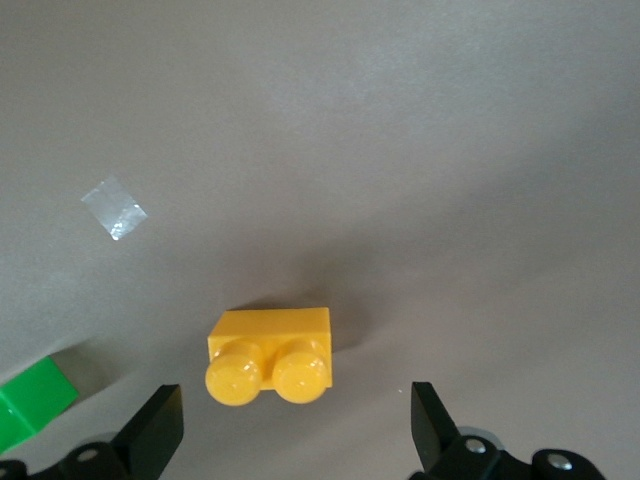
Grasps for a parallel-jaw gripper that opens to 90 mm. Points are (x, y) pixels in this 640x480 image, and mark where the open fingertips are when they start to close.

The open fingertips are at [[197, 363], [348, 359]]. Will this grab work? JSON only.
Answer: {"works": true}

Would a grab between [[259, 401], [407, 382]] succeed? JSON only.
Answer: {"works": false, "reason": "slips"}

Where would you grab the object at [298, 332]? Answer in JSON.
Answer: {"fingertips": [[199, 365], [351, 335]]}

